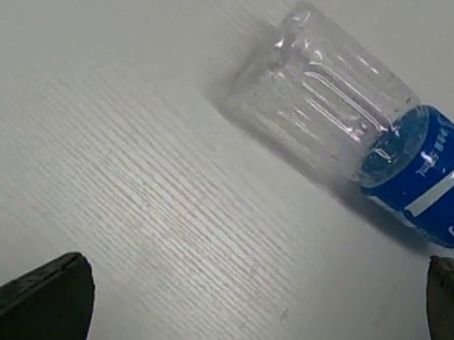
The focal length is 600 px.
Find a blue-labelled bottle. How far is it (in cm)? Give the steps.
Location: (315, 92)
Opposite edges: (365, 194), (434, 107)
Size in pixels = √((434 − 365)² + (194 − 107)²) = 111 px
Actual size ≈ 6.2 cm
Depth = focal length × actual size / size in pixels = 600 × 6.2 / 111 = 33.5 cm
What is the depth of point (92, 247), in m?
0.317
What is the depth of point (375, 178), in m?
0.343
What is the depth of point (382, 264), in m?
0.376
